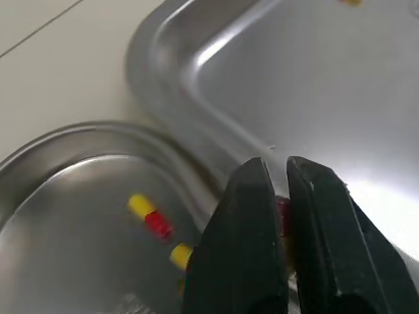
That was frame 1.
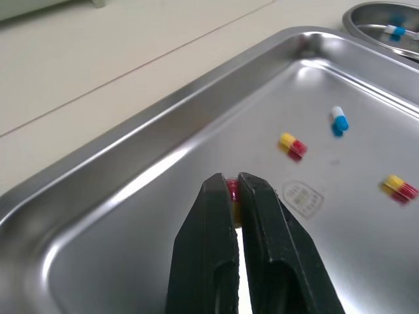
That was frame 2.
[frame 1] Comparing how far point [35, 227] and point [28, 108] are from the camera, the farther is point [28, 108].
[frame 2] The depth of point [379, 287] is 12.4 cm.
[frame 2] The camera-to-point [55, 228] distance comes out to 12.6 cm.
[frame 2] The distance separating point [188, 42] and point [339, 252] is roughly 21.7 cm.
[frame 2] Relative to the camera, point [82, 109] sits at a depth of 19.0 cm.
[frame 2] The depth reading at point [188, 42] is 25.0 cm.
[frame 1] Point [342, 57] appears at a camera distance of 20.3 cm.
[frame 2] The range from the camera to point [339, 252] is 13.3 cm.
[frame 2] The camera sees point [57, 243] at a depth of 12.5 cm.
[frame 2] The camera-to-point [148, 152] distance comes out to 15.5 cm.
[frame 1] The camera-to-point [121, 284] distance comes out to 17.1 cm.
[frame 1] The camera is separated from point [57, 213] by 18.4 cm.
